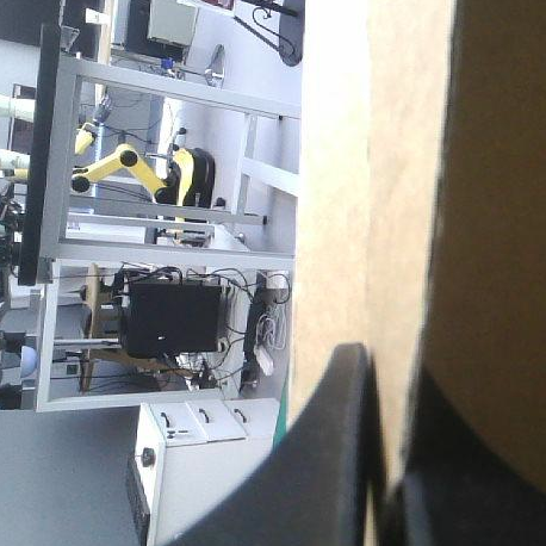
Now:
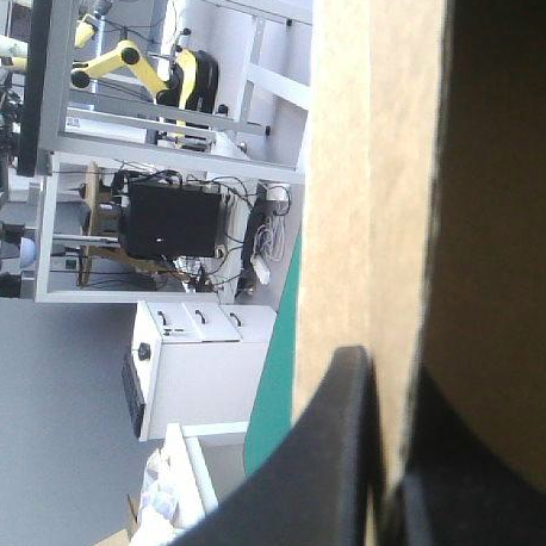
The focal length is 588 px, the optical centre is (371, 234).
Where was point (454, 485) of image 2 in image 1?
on the gripper
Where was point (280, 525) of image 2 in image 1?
on the gripper
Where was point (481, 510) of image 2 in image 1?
on the gripper
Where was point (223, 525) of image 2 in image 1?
on the gripper
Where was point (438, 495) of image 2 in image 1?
on the gripper
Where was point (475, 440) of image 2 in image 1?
on the gripper
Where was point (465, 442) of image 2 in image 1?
on the gripper
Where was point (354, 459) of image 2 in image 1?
on the gripper
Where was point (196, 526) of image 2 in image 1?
on the gripper
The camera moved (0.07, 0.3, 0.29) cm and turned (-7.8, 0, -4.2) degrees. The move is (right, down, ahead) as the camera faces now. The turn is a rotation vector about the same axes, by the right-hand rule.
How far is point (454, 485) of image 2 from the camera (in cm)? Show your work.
Same point in image 1: it moves with the camera, so can't triangulate
Depth by eye ≈ 7.1 cm
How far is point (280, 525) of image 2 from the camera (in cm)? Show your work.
Same point in image 1: it moves with the camera, so can't triangulate
Depth by eye ≈ 6.3 cm
